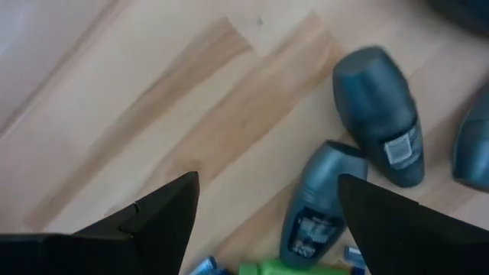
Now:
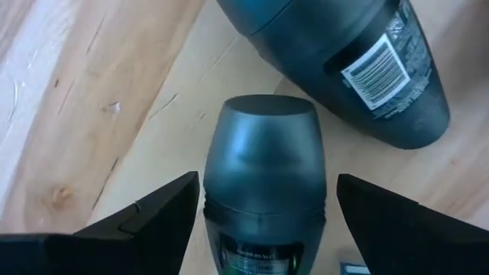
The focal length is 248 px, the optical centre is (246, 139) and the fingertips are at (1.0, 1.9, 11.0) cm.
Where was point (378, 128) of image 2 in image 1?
[390, 173]
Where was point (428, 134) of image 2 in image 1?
[411, 181]
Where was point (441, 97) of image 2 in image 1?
[422, 165]
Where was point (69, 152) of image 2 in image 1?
[211, 143]
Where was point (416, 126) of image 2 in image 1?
[407, 176]
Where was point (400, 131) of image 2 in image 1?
[400, 177]
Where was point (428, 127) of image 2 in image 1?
[412, 178]
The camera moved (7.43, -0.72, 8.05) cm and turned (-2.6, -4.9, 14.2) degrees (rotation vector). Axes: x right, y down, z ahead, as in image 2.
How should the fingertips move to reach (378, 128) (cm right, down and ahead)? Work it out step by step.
Same point in image 1: (390, 173)
Lens distortion: small
Corrected for the turn = (390, 173) rotated by (2.6, 4.9, -14.2) degrees = (422, 122)
Disparity in x = 422 - 378 = 44 px
Pixels from centre = 422 - 246 = 176 px
Depth = (focal length * move right - pixels from centre * move ahead) / disparity = (248 * 7.43 - 176 * 8.05) / 44 = (1842.64 - 1416.8) / 44 = 425.84 / 44 = 9.7 cm
Right of the camera = (x - centre x) * depth / focal length = (378 - 246) * 9.7 / 248 = 5.2 cm
Down from the camera = (y - centre y) * depth / focal length = (128 - 139) * 9.7 / 248 = -0.4 cm
From the fingertips = (right, down, depth) - fingertips = (5.2, -0.4, 9.7) - (1.0, 1.9, 11.0) = (4.2, -2.3, -1.3) cm
Between the fingers? no
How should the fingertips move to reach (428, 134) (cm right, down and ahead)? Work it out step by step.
Same point in image 1: (411, 181)
Lens distortion: small, but the parallax is too slight for a reliable depth
Depth ≈ 9.7 cm
Right of the camera = (x - centre x) * depth / focal length = (428 - 246) * 9.7 / 248 = 7.1 cm
Down from the camera = (y - centre y) * depth / focal length = (134 - 139) * 9.7 / 248 = -0.2 cm
From the fingertips = (right, down, depth) - fingertips = (7.1, -0.2, 9.7) - (1.0, 1.9, 11.0) = (6.1, -2.1, -1.3) cm
Between the fingers? no
